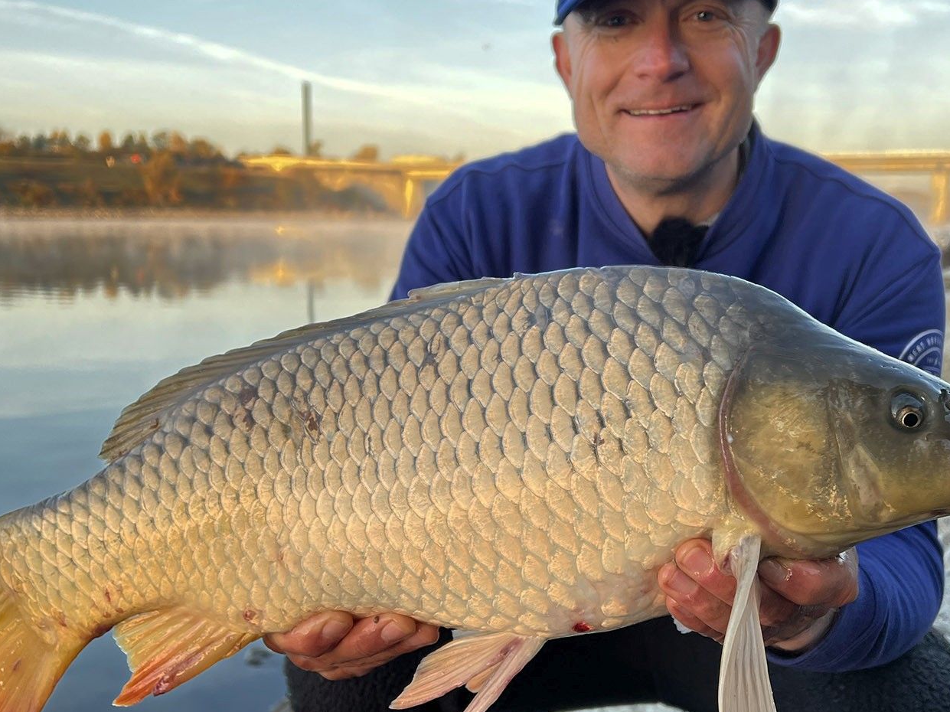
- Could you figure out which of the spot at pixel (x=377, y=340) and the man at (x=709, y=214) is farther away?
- The farther one is the man at (x=709, y=214).
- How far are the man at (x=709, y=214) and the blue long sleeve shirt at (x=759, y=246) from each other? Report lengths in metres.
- My estimate is 0.068 m.
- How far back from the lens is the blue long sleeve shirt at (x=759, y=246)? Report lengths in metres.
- Depth: 1.134 m.
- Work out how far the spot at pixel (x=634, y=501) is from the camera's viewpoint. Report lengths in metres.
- That's 0.781 m.
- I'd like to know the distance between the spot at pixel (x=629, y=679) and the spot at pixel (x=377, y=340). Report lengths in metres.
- I get 0.449 m.
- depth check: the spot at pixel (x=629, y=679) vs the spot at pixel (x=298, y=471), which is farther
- Farther: the spot at pixel (x=629, y=679)
